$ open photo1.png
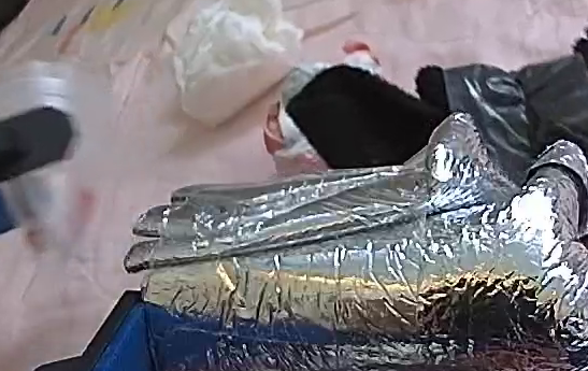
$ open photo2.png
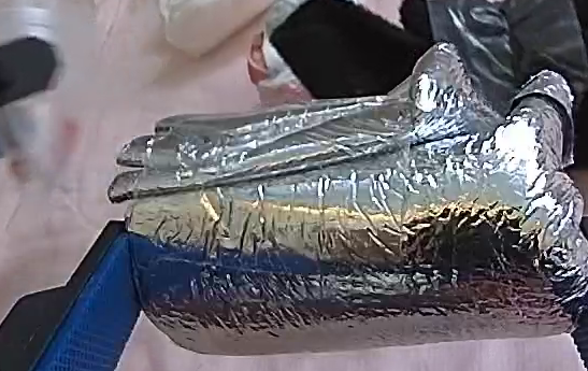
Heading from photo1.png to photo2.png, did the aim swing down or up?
down
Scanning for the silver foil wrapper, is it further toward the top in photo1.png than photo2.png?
no
